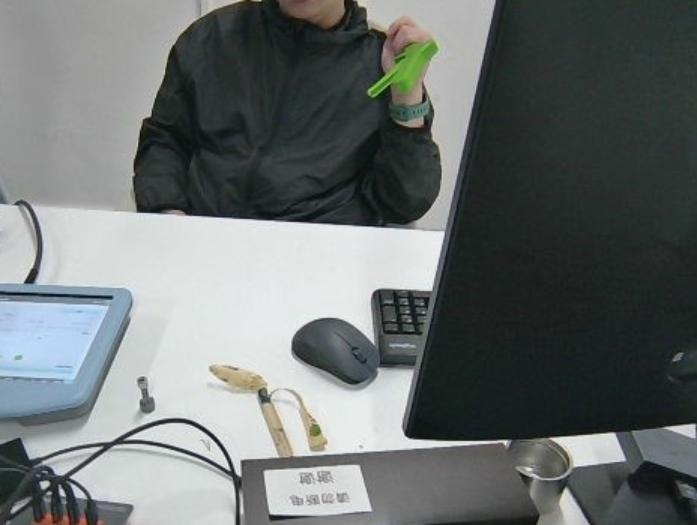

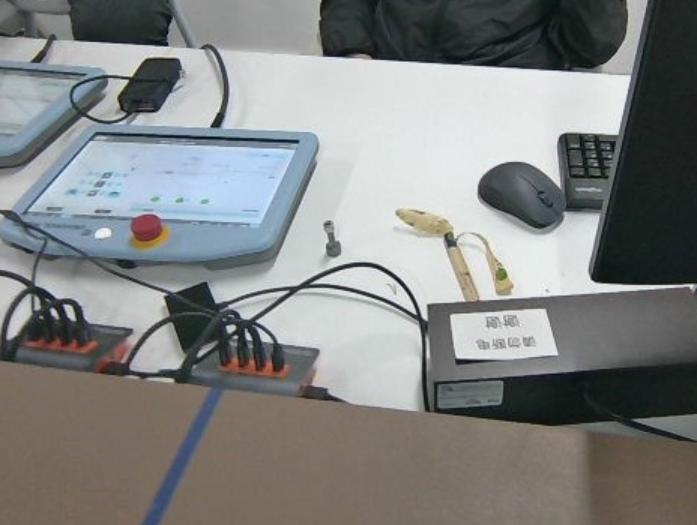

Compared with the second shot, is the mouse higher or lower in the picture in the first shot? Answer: Lower.
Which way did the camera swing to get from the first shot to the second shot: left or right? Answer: Left.
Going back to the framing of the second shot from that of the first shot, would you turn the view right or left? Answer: Left.
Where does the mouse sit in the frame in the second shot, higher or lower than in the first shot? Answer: Higher.
